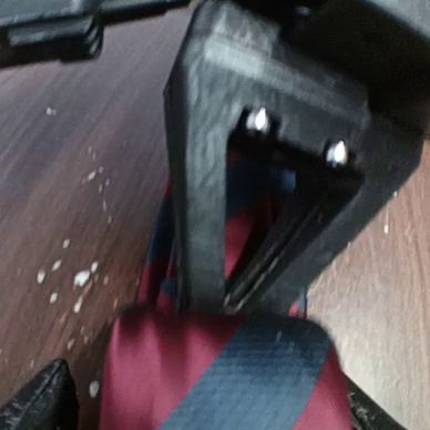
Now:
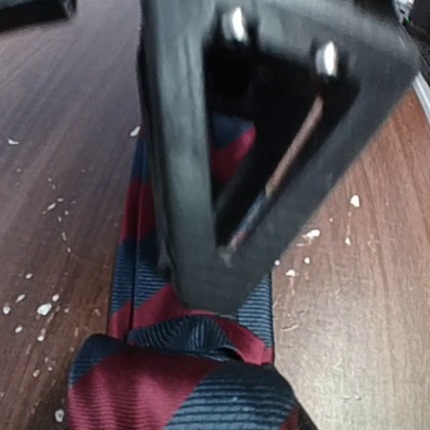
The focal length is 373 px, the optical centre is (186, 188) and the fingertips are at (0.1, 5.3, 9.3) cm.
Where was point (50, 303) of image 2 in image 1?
[88, 271]
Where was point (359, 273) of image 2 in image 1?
[397, 260]
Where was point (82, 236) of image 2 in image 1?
[123, 207]
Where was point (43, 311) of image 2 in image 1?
[81, 281]
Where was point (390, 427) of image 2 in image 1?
[425, 414]
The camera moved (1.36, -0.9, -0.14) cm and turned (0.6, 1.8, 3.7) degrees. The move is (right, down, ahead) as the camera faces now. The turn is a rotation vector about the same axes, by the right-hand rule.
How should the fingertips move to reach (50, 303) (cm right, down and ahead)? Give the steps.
In image 1: (88, 271)
Lens distortion: too large to triangulate
Estimated depth ~ 12.9 cm
Right of the camera ~ -5.1 cm
Down from the camera ~ 4.3 cm
From the fingertips = (right, down, depth) - fingertips = (-5.1, 4.3, 12.9) - (0.1, 5.3, 9.3) = (-5.2, -1.0, 3.6) cm
If I closed now, would that point be between the fingertips? no
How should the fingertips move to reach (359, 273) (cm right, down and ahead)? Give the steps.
In image 1: (397, 260)
Lens distortion: too large to triangulate
Estimated depth ~ 14.1 cm
Right of the camera ~ 7.2 cm
Down from the camera ~ 3.5 cm
From the fingertips = (right, down, depth) - fingertips = (7.2, 3.5, 14.1) - (0.1, 5.3, 9.3) = (7.1, -1.8, 4.8) cm
If I closed now, would that point be between the fingertips? no
